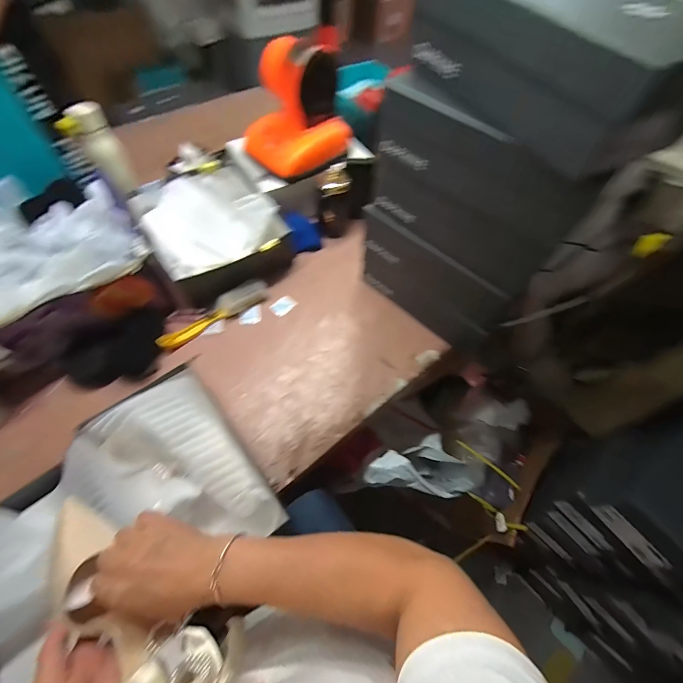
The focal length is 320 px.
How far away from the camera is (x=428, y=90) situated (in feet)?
1.330

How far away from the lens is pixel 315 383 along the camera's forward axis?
611 millimetres

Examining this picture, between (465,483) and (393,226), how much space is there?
1.885 ft

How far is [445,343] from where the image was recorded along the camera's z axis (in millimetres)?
665

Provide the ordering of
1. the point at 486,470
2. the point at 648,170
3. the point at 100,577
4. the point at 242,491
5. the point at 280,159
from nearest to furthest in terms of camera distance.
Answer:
the point at 100,577 → the point at 242,491 → the point at 648,170 → the point at 280,159 → the point at 486,470

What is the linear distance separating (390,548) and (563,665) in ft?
3.763

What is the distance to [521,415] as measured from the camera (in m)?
0.887

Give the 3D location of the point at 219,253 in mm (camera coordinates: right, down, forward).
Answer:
(-280, -202, 732)

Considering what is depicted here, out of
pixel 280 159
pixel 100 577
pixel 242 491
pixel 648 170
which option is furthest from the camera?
pixel 280 159

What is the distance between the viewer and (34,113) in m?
0.560

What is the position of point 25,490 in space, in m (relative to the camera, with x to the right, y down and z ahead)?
(-0.464, 0.219, 0.468)

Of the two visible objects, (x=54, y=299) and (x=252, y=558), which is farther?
(x=54, y=299)

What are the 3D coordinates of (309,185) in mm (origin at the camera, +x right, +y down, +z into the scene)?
(-72, -355, 727)

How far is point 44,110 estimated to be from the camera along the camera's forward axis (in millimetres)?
585

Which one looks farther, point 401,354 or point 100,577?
point 401,354

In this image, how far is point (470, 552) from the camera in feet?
2.735

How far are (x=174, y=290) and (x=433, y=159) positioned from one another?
51.2 cm

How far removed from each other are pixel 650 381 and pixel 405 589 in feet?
1.978

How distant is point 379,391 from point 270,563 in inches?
13.95

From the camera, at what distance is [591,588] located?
0.706m

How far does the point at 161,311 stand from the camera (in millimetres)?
639

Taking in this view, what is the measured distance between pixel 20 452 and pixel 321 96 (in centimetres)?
87.1

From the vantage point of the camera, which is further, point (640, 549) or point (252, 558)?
point (640, 549)
